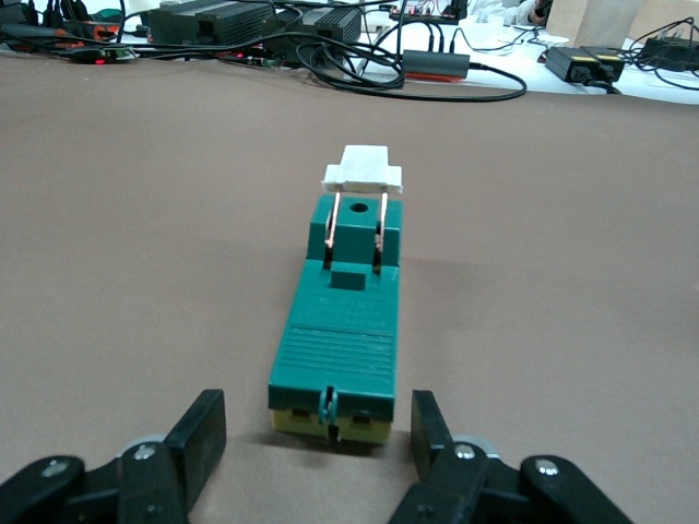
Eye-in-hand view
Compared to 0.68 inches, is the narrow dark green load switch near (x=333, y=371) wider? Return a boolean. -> True
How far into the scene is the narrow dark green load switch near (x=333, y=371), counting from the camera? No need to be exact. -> 15 centimeters.
